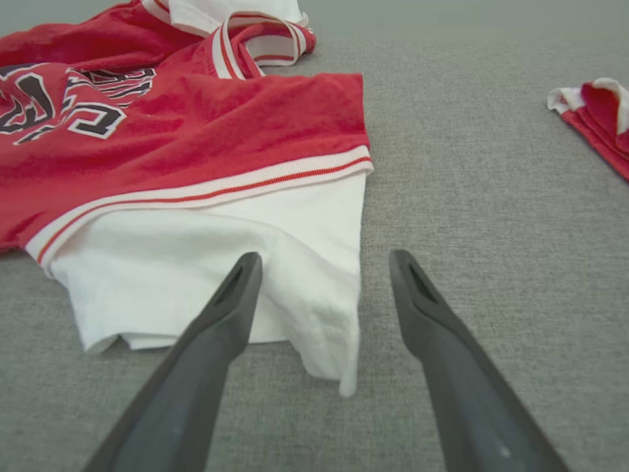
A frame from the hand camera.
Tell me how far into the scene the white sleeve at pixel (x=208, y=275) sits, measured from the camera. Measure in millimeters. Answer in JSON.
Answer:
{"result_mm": 128}
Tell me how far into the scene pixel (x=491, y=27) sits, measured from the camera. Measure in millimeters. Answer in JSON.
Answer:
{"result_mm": 311}
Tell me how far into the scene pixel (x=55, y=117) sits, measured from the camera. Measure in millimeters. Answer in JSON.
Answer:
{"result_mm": 203}
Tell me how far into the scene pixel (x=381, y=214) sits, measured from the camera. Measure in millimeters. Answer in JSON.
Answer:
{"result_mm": 149}
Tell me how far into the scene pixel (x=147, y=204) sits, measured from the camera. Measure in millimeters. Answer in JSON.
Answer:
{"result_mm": 142}
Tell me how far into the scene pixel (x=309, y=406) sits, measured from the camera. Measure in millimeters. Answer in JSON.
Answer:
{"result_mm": 106}
